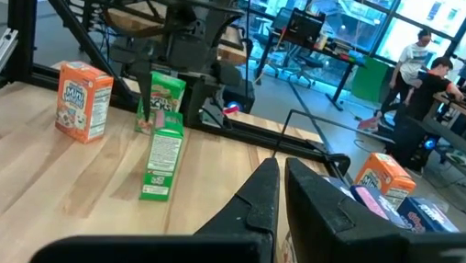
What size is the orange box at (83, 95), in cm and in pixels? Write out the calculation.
Actual size ~ 13.1 cm
Opposite edges: (78, 140), (87, 65)
Size in pixels = sqrt((87 - 78)**2 + (140 - 65)**2) = 76 px
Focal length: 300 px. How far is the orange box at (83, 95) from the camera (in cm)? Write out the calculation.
Depth = focal length * actual size / size in pixels = 300 * 13.1 / 76 = 51.7 cm
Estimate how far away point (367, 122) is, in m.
3.853
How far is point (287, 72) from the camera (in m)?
4.449
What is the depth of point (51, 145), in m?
0.486
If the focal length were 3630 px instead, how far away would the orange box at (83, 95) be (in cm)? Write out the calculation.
Depth = focal length * actual size / size in pixels = 3630 * 13.1 / 76 = 625.7 cm
